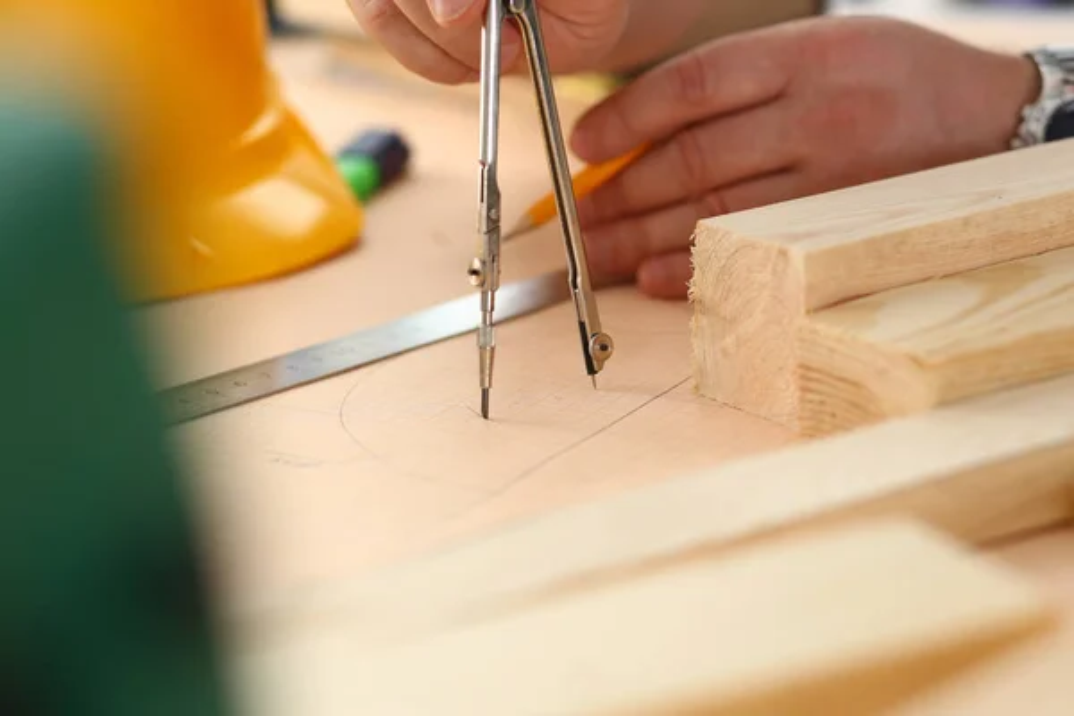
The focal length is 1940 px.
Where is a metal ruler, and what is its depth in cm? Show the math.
Location: (357, 351)
Endpoints: (163, 409), (568, 283)
Size in pixels = sqrt((568 - 163)^2 + (409 - 283)^2) = 424 px
Actual size ≈ 12.5 cm
Distance = focal length * actual size / size in pixels = 1940 * 12.5 / 424 = 57.2 cm
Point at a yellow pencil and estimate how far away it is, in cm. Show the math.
Location: (580, 190)
Endpoints: (503, 237), (647, 145)
Size in pixels = sqrt((647 - 503)^2 + (237 - 145)^2) = 171 px
Actual size ≈ 5.7 cm
Distance = focal length * actual size / size in pixels = 1940 * 5.7 / 171 = 64.7 cm
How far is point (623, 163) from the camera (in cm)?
64.4
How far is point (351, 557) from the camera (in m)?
0.461
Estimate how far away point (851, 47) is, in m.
0.621
